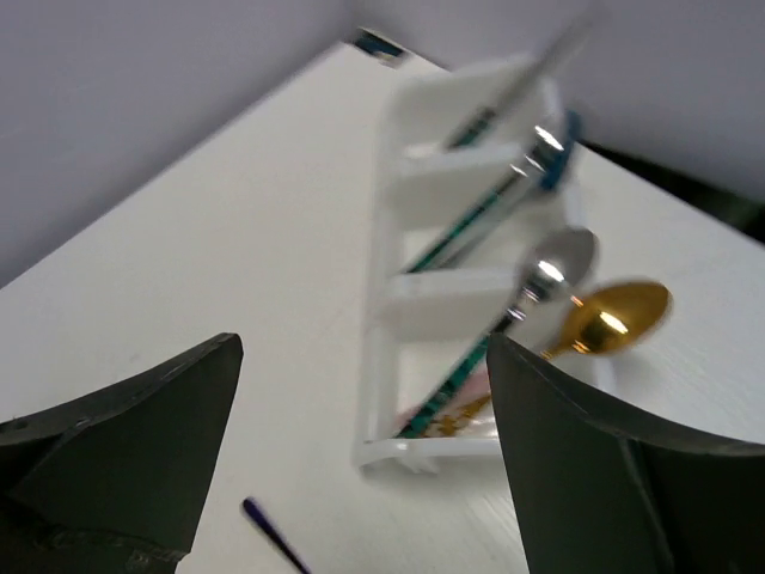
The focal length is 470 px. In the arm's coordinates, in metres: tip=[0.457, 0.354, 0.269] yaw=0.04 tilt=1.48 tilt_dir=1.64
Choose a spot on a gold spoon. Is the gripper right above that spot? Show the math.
Gold spoon: pixel (606, 322)
Spot straight below the gripper: (452, 494)
Gap right in the image ≈ 0.111 m
Gap up in the image ≈ 0.077 m
Image right, in the arm's axes = (cos(yaw), sin(yaw)) = (cos(0.04), sin(0.04)) = (0.999, 0.040)
Image up, in the arm's axes = (-sin(yaw), cos(yaw)) = (-0.040, 0.999)
Move = gap right × image right + gap up × image up = 0.111 × (0.999, 0.040) + 0.077 × (-0.040, 0.999) = (0.108, 0.081) m
Target = tip + move = (0.457, 0.354) + (0.108, 0.081) = (0.565, 0.435) m
Distance to move = √(0.108² + 0.081²) = 0.135 m
Lined up (within 0.02 m)? 0.135 ≥ 0.02, so no
